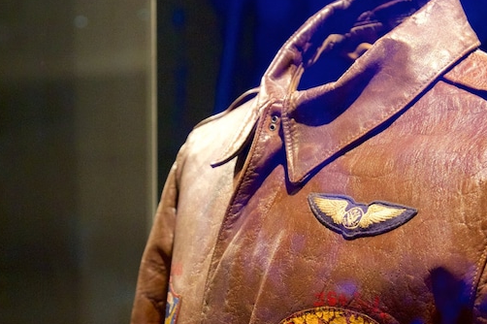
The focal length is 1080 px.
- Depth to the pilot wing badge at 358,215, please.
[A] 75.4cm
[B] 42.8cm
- A
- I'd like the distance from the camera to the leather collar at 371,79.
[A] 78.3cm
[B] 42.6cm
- A
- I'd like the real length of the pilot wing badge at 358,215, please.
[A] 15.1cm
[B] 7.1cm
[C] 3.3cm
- B
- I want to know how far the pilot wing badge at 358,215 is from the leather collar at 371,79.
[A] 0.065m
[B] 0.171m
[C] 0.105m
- C
